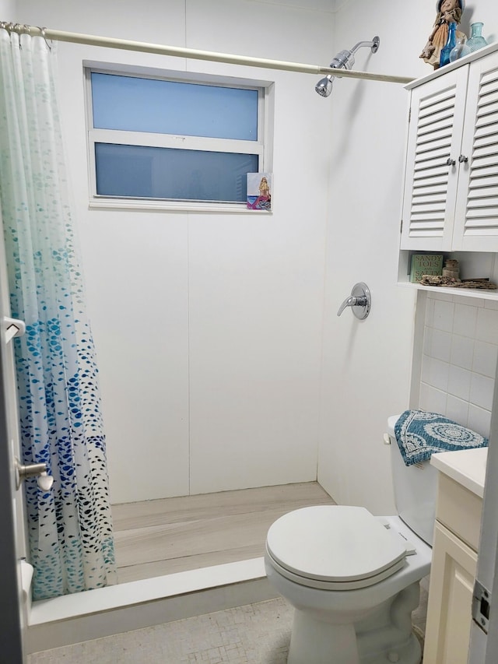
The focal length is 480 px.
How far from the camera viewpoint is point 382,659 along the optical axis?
61.9 inches

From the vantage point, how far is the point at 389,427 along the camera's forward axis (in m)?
1.69

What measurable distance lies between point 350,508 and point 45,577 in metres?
1.10

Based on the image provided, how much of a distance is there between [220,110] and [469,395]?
1.80m

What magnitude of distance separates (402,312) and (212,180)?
3.89 feet

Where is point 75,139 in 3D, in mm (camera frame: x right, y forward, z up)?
(-783, 2162, 865)

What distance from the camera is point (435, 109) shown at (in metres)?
1.50

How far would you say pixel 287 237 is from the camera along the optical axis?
2.50 m

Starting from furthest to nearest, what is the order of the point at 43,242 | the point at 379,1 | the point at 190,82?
the point at 190,82, the point at 379,1, the point at 43,242

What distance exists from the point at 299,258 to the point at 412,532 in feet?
4.71

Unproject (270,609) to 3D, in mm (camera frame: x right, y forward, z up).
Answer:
(82, 1839, -1063)

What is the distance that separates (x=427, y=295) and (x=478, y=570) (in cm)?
139

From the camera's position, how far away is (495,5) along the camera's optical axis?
1413 mm

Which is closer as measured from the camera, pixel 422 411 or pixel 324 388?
pixel 422 411

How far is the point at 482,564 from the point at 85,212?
6.98 ft

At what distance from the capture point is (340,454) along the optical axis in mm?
2492

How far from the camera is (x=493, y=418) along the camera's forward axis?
54 centimetres

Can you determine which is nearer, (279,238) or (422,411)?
(422,411)

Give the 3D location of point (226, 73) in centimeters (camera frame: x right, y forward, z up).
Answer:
(-11, 231, 124)

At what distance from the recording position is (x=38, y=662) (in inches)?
62.7

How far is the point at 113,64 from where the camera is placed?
7.16 ft

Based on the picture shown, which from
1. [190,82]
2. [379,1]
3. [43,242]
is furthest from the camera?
[190,82]

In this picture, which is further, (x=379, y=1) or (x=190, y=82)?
(x=190, y=82)
